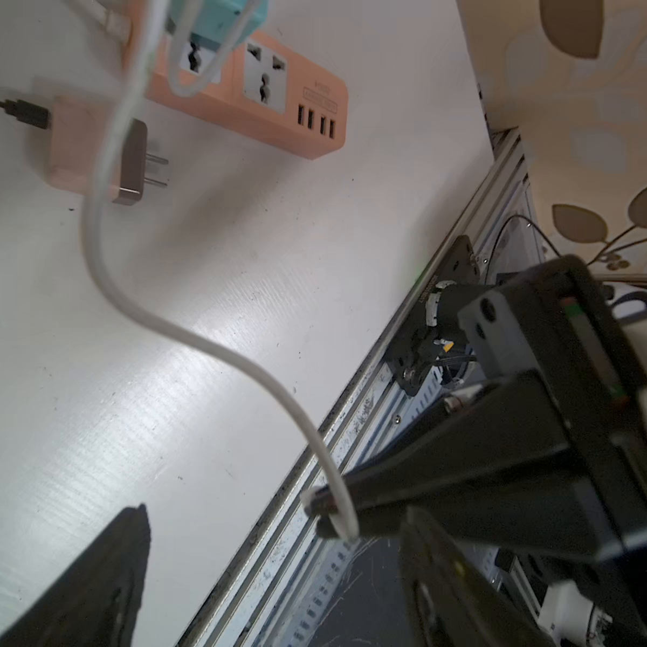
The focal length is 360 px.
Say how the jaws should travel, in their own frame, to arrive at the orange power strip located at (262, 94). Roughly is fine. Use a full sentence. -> The three-part move needed to put the fingertips on the orange power strip located at (262, 94) is 0 in to the left, 4 in up and 8 in forward.
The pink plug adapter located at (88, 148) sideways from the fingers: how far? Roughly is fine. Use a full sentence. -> Centering the tool tip on the pink plug adapter located at (88, 148) calls for a sideways translation of 4 in to the left.
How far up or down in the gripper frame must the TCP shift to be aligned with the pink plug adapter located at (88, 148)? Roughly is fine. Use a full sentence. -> For the arm to point straight at the pink plug adapter located at (88, 148), its up/down shift in the gripper's own frame is 3 in up.
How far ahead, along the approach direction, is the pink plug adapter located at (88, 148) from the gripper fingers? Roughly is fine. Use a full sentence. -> Along the tool axis, the pink plug adapter located at (88, 148) sits beyond the tool tip by 6 in.
